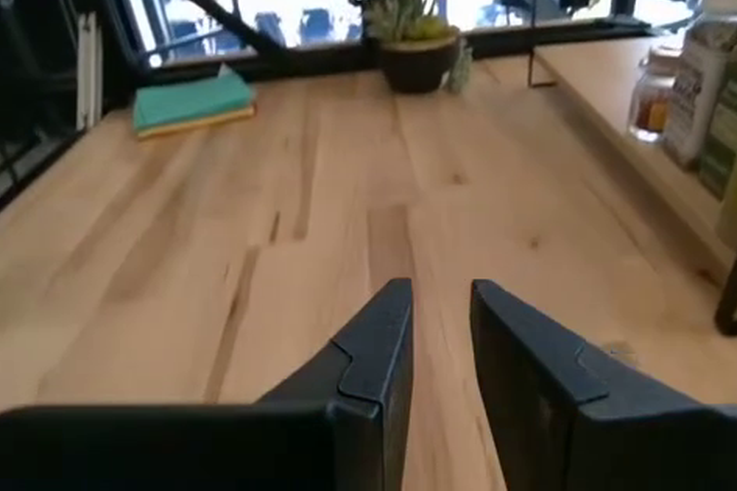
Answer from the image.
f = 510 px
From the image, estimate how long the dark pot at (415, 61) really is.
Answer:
83 millimeters.
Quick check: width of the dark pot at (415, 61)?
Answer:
58 millimeters.
